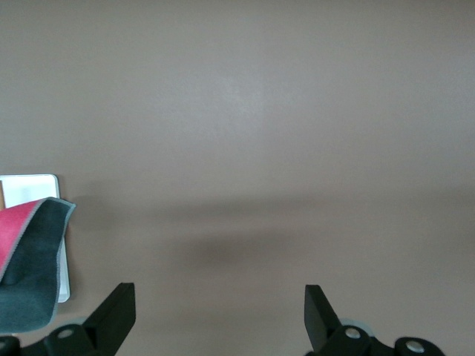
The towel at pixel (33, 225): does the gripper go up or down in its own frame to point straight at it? Down
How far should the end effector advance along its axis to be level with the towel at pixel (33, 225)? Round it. About 30 cm
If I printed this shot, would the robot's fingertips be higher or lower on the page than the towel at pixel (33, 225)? Lower
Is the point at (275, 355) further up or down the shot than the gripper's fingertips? Down
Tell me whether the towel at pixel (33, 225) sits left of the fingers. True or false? True
